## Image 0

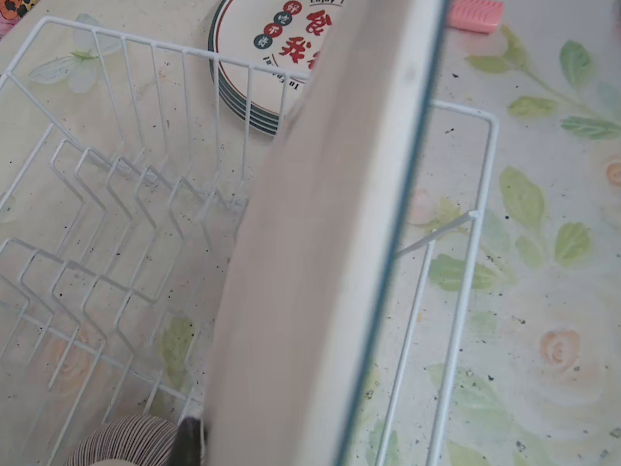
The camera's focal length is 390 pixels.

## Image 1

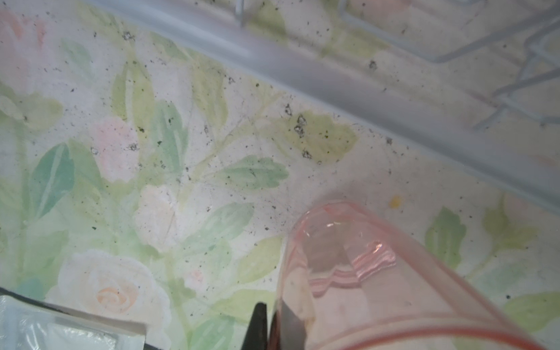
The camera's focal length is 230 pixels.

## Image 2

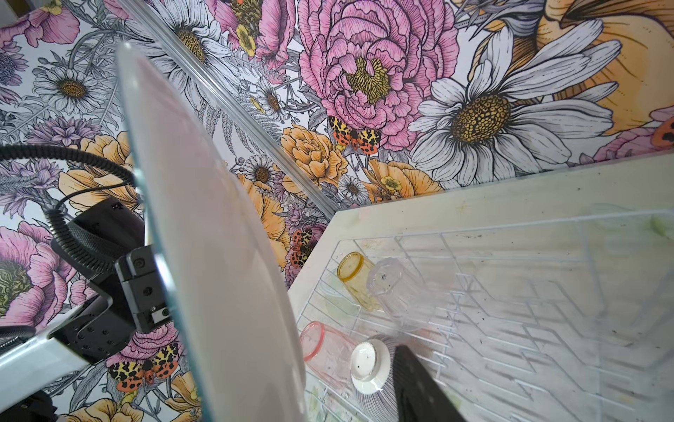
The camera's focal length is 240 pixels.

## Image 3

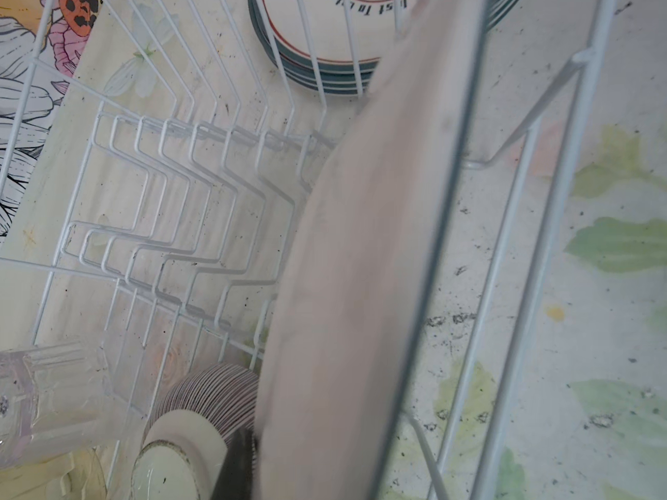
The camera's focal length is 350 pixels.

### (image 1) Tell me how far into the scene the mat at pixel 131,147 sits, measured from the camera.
145 mm

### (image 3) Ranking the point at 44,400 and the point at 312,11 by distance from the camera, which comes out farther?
the point at 312,11

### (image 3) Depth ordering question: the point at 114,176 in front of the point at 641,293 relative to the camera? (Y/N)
N

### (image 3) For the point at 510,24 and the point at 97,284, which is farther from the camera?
the point at 97,284

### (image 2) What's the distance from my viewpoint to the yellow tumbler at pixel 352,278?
433 mm

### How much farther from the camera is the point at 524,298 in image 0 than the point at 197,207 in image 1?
189 mm

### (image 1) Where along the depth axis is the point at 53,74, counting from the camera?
138 mm

